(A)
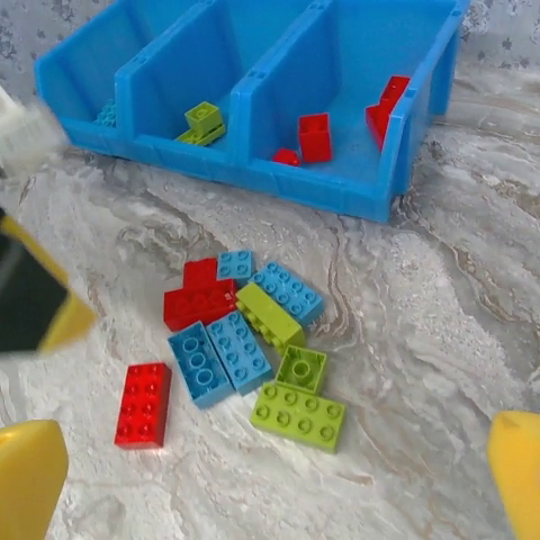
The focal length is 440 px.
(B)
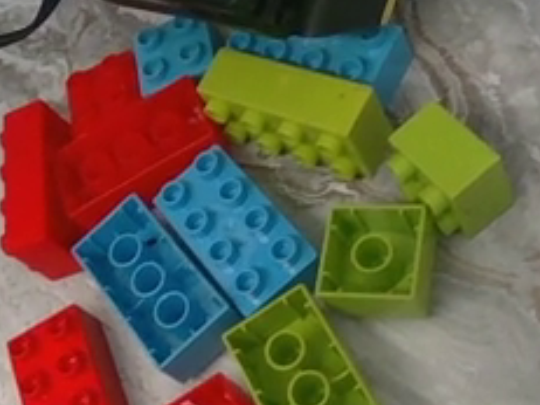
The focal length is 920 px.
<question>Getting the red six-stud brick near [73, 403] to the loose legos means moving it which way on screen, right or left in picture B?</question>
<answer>right</answer>
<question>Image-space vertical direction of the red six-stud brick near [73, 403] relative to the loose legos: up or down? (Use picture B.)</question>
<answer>down</answer>
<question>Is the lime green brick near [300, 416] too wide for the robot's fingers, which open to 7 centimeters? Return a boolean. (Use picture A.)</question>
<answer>false</answer>
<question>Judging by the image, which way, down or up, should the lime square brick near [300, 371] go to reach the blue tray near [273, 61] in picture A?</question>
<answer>up</answer>
